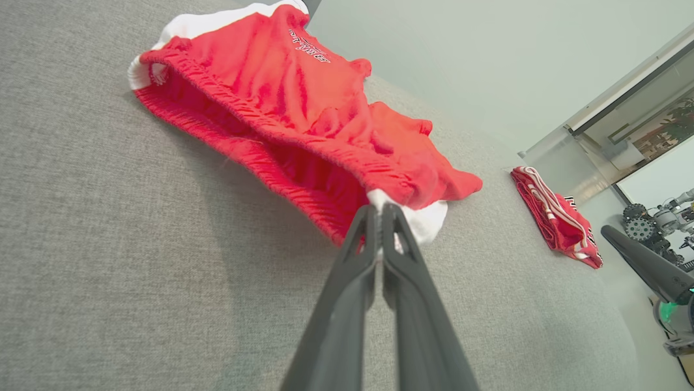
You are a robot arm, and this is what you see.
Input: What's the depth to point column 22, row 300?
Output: 129 millimetres
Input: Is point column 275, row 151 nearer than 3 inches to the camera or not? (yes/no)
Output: no
